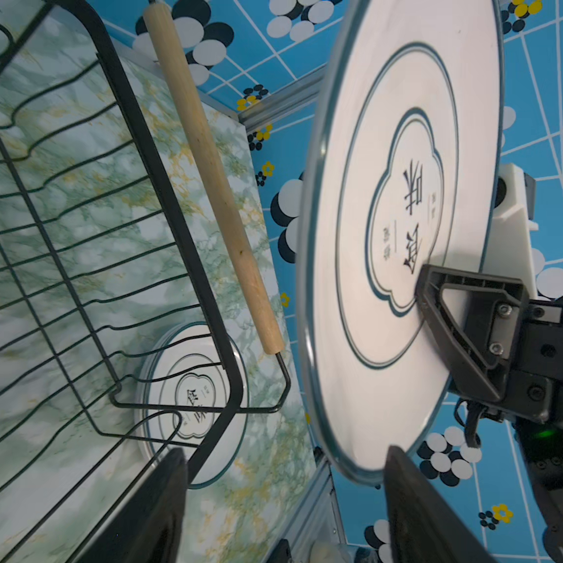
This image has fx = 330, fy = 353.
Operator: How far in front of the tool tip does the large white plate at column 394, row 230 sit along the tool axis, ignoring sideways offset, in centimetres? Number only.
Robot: 6
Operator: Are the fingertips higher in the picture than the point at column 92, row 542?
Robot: yes
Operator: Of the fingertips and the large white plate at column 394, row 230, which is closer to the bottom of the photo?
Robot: the fingertips
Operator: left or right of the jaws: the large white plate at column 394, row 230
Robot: right
